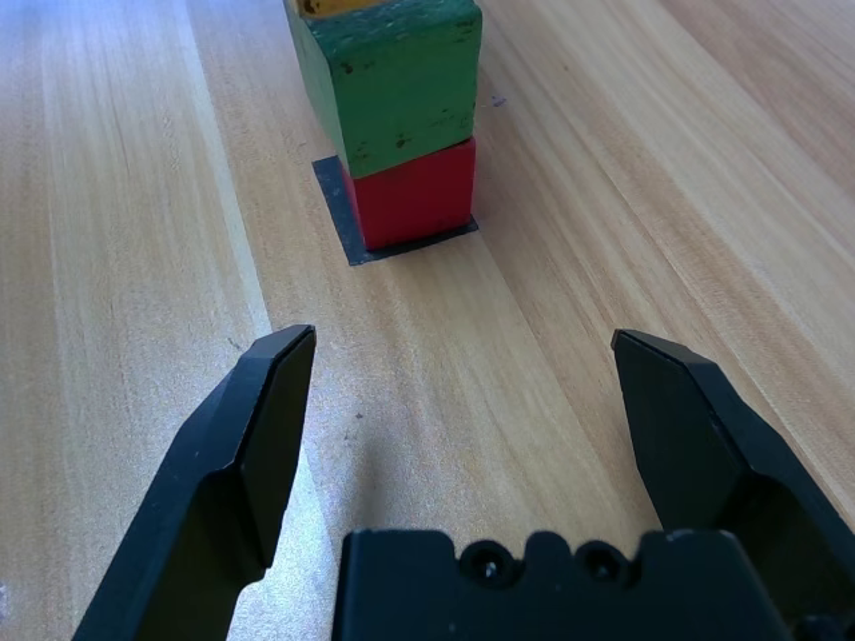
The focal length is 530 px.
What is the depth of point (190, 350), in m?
0.176
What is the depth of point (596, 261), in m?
0.189
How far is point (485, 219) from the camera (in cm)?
19.9
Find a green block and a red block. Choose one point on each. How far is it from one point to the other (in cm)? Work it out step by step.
Green block: pixel (390, 67), depth: about 13.2 cm
Red block: pixel (420, 199), depth: about 17.8 cm
Gap across the image: about 2.4 cm
Depth gap = 17.8 - 13.2 = 4.6 cm
Distance = sqrt(gap across the image^2 + depth gap^2) = sqrt(2.4^2 + 4.6^2) = 5.2 cm
